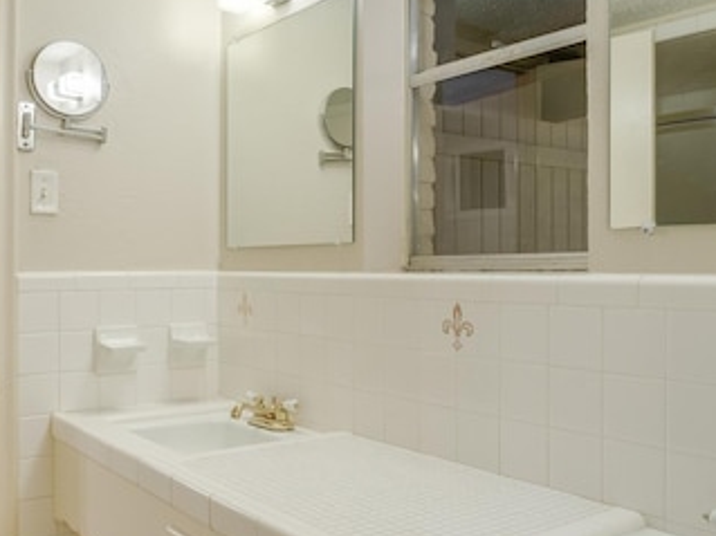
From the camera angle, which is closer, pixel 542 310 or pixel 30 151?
pixel 542 310

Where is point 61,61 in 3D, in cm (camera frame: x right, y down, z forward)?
(-80, -56, 200)

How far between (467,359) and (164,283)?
1.03 m

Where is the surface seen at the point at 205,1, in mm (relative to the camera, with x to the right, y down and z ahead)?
(-470, -818, 2295)

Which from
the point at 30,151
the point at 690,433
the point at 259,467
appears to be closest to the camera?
the point at 690,433

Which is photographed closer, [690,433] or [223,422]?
[690,433]

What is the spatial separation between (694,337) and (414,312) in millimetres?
606

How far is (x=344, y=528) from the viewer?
3.72ft

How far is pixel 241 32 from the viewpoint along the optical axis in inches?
88.3

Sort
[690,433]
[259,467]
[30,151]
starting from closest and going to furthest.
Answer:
[690,433] < [259,467] < [30,151]

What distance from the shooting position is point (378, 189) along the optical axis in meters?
1.87

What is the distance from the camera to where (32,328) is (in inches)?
76.7

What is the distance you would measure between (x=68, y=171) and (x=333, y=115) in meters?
0.74

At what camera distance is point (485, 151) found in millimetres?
1862

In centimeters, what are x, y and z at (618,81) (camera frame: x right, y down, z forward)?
(45, -32, 134)

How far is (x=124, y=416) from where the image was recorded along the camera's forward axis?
1.99 m

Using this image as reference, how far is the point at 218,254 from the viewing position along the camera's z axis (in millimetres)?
2323

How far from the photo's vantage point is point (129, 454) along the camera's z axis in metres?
1.57

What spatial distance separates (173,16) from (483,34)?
3.14 feet

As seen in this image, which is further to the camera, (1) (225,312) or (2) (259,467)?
(1) (225,312)

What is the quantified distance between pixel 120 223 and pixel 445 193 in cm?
92

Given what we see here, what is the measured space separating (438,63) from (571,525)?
45.4 inches

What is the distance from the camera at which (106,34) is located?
6.87 feet
